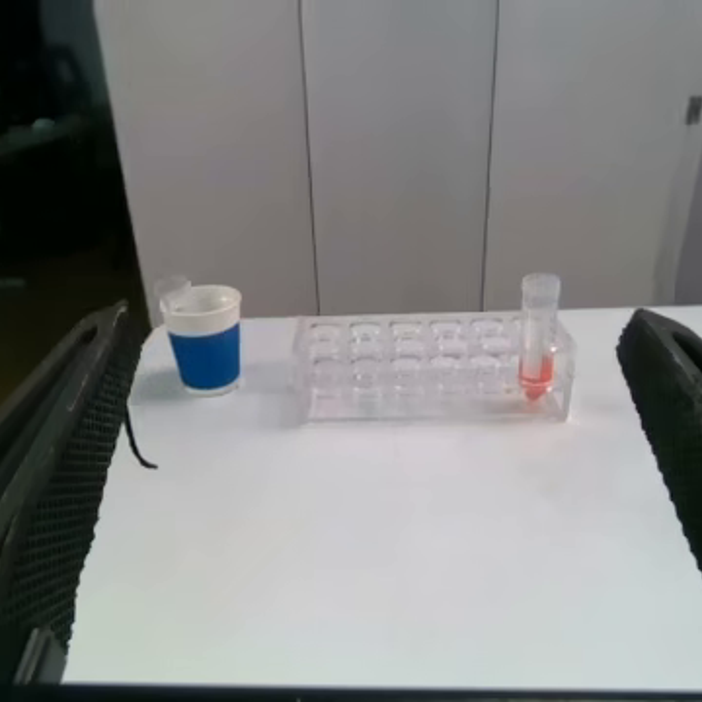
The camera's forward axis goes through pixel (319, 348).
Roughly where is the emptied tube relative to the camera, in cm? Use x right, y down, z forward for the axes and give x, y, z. (18.1, -5.3, 51.8)
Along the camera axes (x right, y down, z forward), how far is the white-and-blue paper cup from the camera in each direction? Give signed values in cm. (-11.9, -3.9, 62.1)
